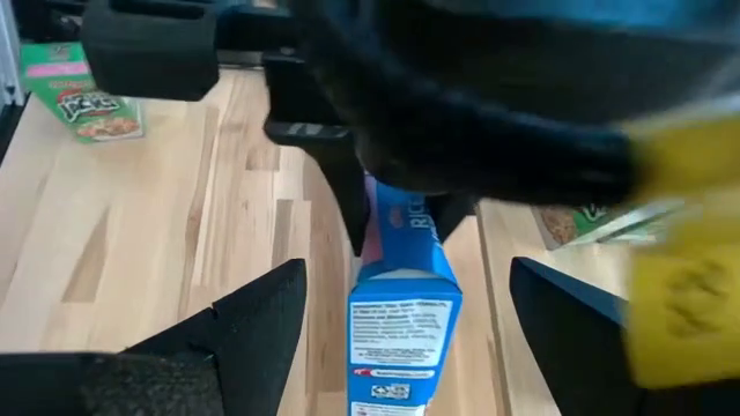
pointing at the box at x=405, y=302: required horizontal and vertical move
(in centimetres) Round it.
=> 0 centimetres to the left, 2 centimetres down
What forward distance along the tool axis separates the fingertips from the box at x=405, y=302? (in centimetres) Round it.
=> roughly 2 centimetres
